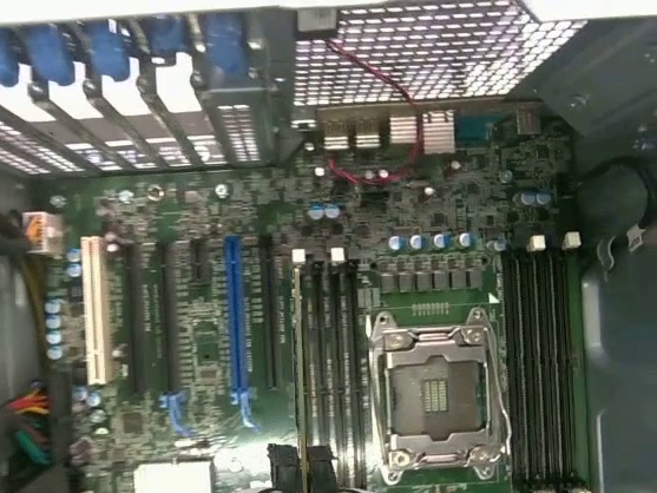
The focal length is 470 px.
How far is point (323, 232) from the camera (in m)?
0.279
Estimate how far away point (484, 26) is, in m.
0.163
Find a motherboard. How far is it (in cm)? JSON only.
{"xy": [234, 307], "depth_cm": 27.0}
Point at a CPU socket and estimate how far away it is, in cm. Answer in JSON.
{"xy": [438, 406], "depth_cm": 27.5}
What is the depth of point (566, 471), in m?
0.273
